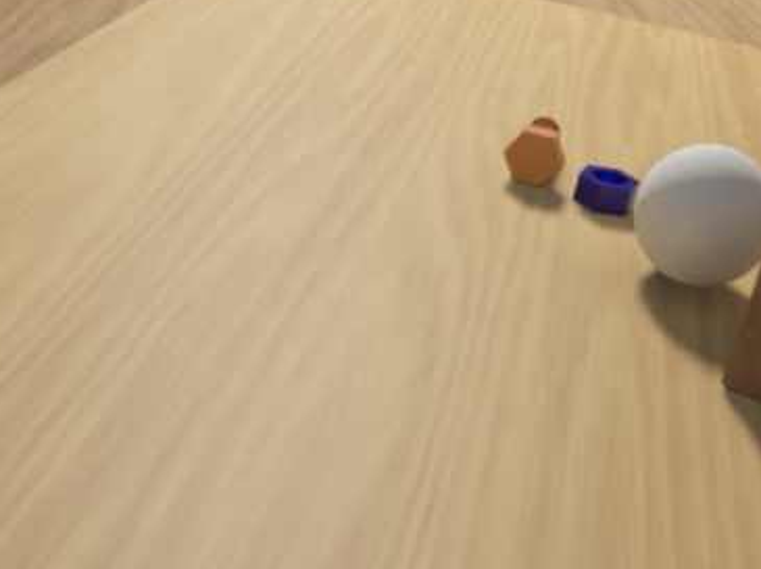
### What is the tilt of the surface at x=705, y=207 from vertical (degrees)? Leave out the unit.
26

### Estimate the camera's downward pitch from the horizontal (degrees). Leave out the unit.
26

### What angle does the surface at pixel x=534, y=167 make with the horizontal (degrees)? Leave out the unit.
90

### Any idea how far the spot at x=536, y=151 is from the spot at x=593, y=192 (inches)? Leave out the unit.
1.0

